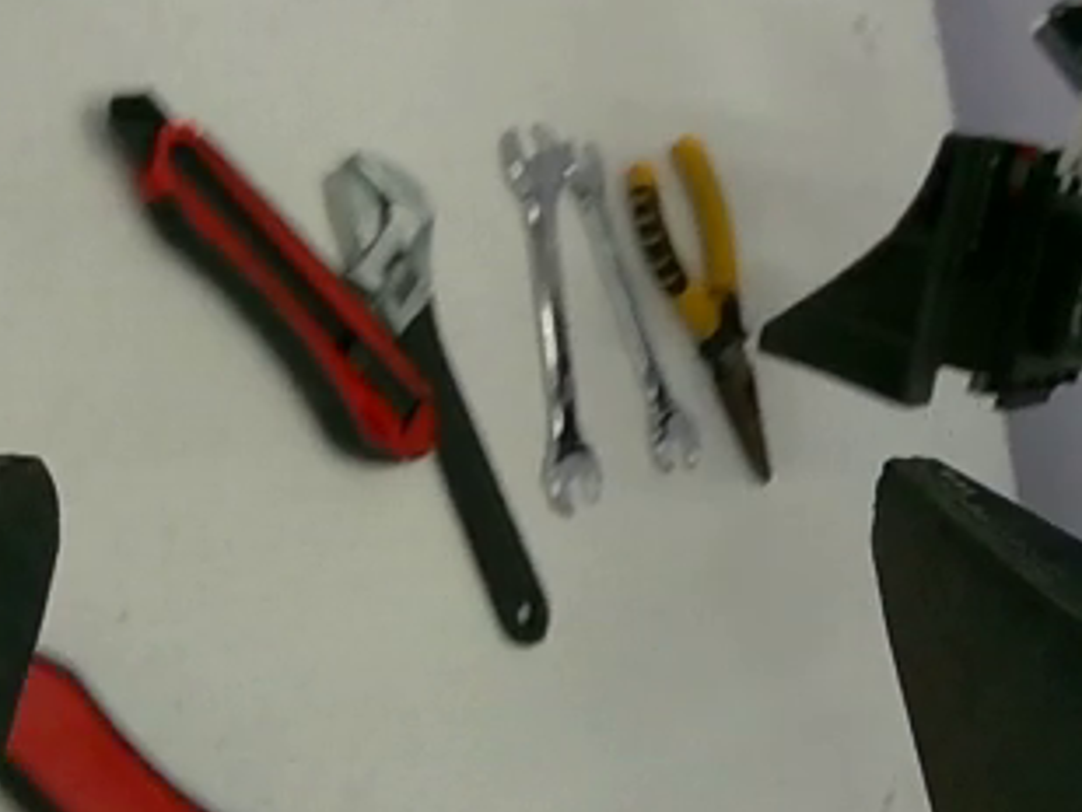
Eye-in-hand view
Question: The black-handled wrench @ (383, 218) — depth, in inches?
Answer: about 19.0 inches

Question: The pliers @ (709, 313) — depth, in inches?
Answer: about 24.1 inches

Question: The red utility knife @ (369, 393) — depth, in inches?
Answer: about 17.9 inches

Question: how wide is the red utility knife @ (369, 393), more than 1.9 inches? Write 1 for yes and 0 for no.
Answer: 0

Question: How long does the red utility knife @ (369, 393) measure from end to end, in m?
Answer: about 0.153 meters

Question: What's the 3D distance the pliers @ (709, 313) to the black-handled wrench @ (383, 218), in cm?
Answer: about 18.7 centimeters

